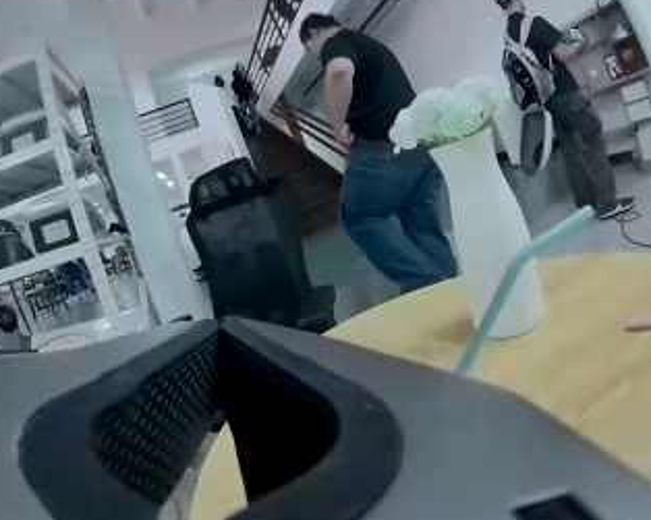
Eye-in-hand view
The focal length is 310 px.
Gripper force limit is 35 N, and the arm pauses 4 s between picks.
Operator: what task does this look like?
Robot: Unclear, maybe handling straws at a table
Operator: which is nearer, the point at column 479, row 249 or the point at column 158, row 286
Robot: point at column 479, row 249
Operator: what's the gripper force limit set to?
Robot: The gripper force limit is 35 N.
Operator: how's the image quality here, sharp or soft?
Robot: It's a bit soft and grainy, with a cool washed-out tint and bright highlights in the background.
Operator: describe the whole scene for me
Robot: A tilted wide-angle view of an open indoor space, with a dark gripper-like part in the foreground next to a round yellowish tabletop. Nearby are a white vase of pale flowers and a black office chair. Behind them are two people in black tops, a staircase and shelving on both sides.
